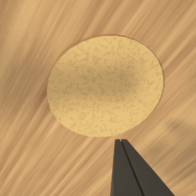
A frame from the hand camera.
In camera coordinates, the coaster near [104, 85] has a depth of 16.8 cm.
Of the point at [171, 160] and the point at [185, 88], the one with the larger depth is the point at [171, 160].
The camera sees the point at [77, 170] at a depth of 22.2 cm.
